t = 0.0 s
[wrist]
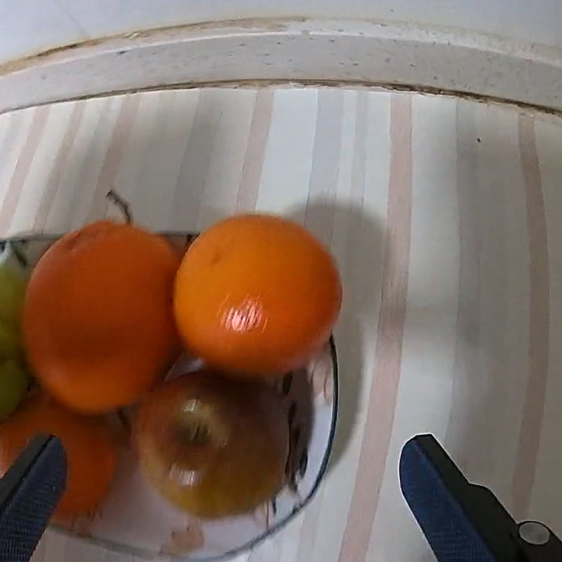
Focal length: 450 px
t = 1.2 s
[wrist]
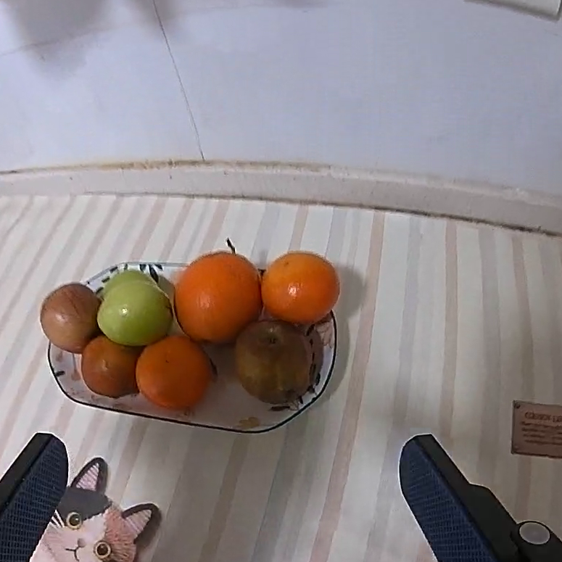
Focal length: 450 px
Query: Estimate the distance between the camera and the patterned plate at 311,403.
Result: Seen from the camera, the patterned plate at 311,403 lies at a depth of 34.1 centimeters.
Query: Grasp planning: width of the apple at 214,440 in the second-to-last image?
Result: The apple at 214,440 in the second-to-last image is roughly 6.0 centimeters across.
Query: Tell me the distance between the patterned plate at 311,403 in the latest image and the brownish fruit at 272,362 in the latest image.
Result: The patterned plate at 311,403 in the latest image and the brownish fruit at 272,362 in the latest image sit about 4.8 centimeters from each other.
